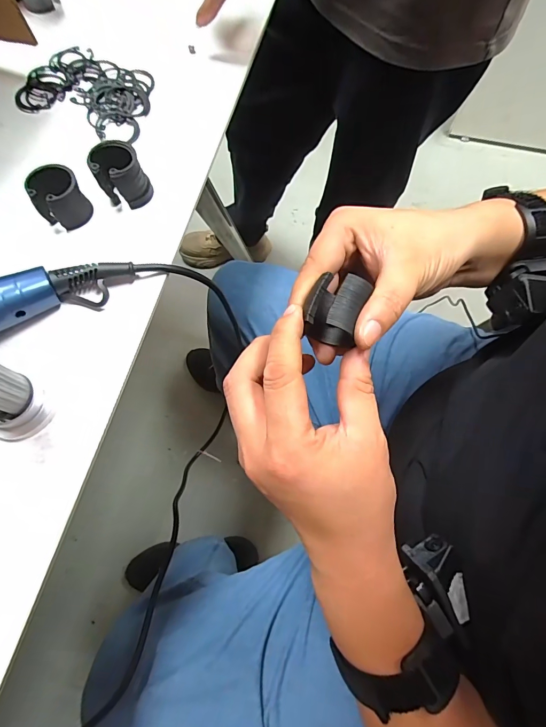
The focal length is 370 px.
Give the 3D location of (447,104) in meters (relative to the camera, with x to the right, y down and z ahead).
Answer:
(0.241, -0.356, 0.508)

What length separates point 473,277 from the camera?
278mm

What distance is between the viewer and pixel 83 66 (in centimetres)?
36.5

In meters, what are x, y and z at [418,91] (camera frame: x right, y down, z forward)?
(0.189, -0.352, 0.477)

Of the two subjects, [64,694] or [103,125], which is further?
[64,694]

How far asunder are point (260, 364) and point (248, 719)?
0.34 m

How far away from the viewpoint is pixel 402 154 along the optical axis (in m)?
0.60

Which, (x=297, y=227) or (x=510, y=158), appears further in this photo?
(x=510, y=158)

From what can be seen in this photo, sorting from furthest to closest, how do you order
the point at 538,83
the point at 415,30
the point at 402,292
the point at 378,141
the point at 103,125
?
the point at 538,83 → the point at 378,141 → the point at 415,30 → the point at 103,125 → the point at 402,292

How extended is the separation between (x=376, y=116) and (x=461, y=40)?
150mm

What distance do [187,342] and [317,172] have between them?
0.83 m

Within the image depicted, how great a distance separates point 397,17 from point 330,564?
1.690 ft

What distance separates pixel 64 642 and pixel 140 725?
615mm

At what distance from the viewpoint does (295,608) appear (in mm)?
382

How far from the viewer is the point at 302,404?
0.19 m

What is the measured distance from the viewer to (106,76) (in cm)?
35.8

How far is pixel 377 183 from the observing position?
2.226 ft

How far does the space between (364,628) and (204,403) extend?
2.755ft

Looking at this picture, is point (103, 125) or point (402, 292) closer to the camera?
point (402, 292)

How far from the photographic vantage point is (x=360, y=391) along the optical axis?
21.2 centimetres

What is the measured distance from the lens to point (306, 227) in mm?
1165

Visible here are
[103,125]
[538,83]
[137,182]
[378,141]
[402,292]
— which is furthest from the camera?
[538,83]

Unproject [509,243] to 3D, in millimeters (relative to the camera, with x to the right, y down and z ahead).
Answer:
(167, -85, 260)
